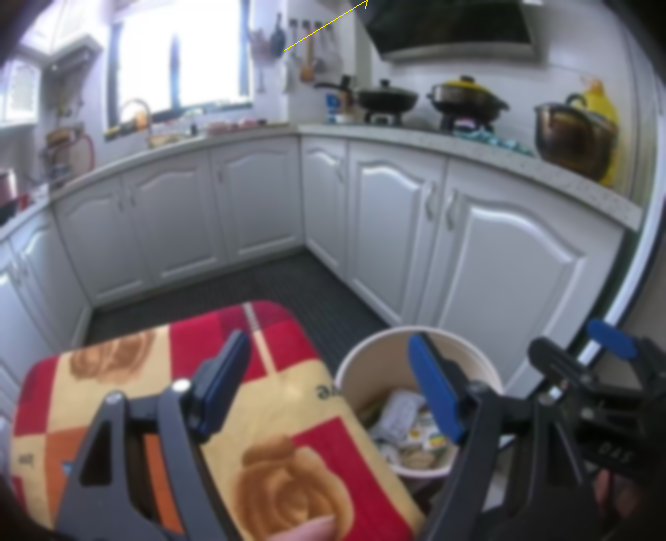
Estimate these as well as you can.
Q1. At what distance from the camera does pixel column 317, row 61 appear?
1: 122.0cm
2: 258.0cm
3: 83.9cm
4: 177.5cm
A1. 1

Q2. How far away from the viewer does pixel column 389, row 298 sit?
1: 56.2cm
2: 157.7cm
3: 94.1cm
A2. 3

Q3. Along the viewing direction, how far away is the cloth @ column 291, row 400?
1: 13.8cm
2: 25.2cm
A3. 2

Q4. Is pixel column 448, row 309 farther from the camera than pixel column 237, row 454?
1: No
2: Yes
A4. 2

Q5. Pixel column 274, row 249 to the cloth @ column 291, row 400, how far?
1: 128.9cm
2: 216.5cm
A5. 1

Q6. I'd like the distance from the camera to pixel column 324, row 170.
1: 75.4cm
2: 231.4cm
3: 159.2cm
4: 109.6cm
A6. 4

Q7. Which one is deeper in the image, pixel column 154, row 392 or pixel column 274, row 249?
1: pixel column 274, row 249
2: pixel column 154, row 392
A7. 1

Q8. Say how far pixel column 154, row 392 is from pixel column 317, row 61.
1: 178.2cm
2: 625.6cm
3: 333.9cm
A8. 1

